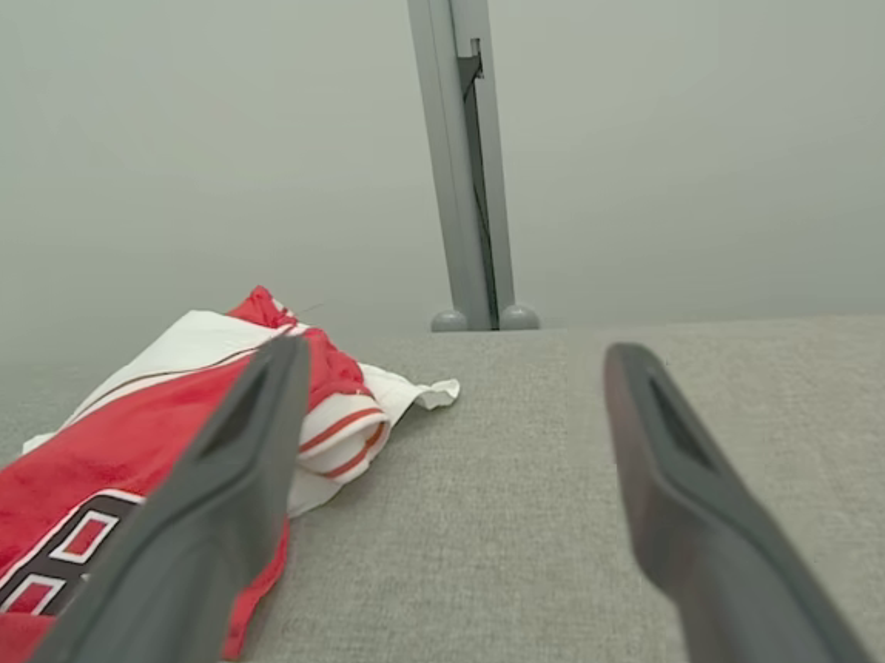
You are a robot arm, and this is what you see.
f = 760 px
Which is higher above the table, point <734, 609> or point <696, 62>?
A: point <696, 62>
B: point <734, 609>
B: point <734, 609>

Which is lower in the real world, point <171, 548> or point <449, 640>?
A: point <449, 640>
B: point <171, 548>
A: point <449, 640>

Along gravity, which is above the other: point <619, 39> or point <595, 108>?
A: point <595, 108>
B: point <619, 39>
B: point <619, 39>

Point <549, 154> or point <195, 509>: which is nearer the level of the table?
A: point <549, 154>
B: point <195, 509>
A: point <549, 154>

